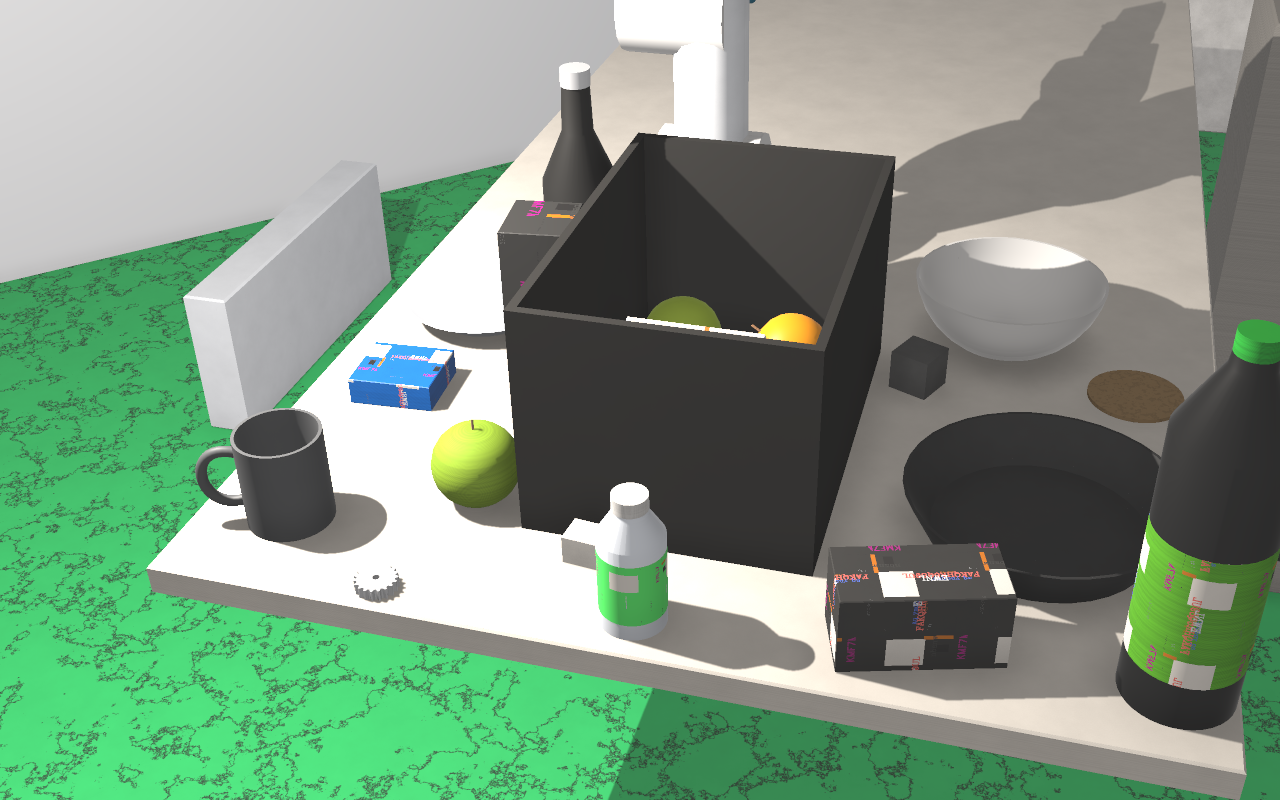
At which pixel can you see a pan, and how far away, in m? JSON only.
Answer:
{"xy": [1038, 499], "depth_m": 1.285}

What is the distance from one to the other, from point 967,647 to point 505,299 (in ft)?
1.766

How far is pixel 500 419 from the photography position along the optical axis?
1.422m

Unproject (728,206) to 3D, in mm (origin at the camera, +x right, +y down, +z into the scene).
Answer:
(90, -197, 1466)

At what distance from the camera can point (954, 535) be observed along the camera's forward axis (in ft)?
4.085

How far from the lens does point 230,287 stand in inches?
105.76

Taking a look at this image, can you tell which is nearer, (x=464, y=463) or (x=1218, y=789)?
(x=1218, y=789)

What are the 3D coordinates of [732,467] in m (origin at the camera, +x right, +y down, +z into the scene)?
(0.075, 0.055, 1.173)

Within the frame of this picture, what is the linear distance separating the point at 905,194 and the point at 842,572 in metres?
0.855

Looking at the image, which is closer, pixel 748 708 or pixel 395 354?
pixel 395 354

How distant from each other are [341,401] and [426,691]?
2.821ft

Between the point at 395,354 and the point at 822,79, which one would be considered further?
the point at 822,79

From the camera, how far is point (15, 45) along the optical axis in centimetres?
313.3

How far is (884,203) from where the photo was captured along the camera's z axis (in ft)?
4.445

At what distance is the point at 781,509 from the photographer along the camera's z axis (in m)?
1.181

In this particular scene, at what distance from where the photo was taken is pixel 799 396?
1118 mm

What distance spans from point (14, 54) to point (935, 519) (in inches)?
103.30

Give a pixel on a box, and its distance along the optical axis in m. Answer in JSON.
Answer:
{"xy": [402, 376], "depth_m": 1.440}

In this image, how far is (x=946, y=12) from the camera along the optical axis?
8.029ft
